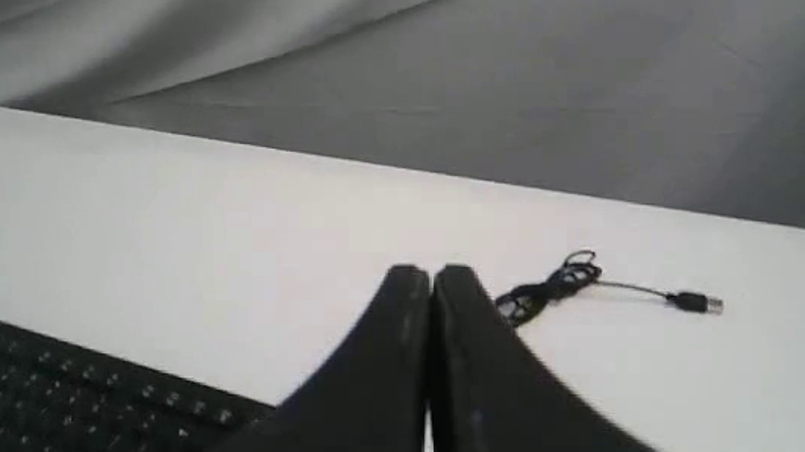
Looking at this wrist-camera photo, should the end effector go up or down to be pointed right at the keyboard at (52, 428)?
down
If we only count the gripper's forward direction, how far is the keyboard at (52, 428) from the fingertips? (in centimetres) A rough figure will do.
26
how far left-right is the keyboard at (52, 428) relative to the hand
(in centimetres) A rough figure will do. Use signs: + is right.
-21
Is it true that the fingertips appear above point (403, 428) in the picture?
yes
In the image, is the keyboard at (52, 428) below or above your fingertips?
below
